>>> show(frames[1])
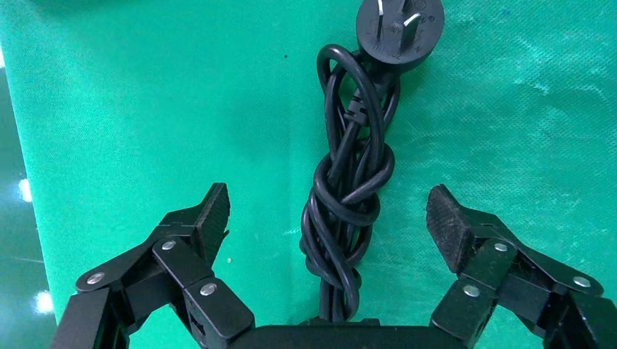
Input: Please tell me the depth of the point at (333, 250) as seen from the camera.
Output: Roughly 15.6 centimetres.
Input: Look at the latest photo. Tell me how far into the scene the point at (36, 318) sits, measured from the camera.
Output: Roughly 32.1 centimetres from the viewpoint.
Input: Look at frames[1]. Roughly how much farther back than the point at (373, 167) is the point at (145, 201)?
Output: 8.7 centimetres behind.
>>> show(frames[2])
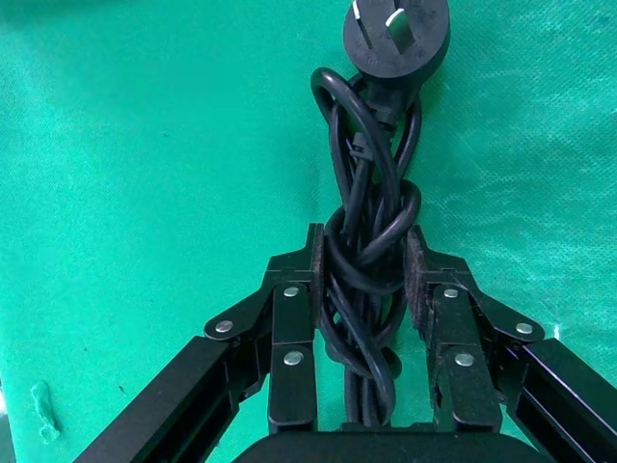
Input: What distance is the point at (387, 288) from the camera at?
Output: It's about 15.5 centimetres away.
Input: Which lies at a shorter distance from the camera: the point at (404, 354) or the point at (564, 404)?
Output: The point at (564, 404) is the nearer one.
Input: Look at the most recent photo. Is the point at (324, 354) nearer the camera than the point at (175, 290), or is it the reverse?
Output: The point at (324, 354), it seems.
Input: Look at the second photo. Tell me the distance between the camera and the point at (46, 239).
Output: Its depth is about 26.9 centimetres.
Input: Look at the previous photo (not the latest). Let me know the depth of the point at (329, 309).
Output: I'd say 17.8 centimetres.
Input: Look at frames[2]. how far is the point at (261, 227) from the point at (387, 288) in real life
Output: The distance is about 7.6 centimetres.
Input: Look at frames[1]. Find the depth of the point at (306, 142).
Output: It's about 18.4 centimetres away.
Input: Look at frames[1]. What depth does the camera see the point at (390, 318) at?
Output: Roughly 18.8 centimetres.
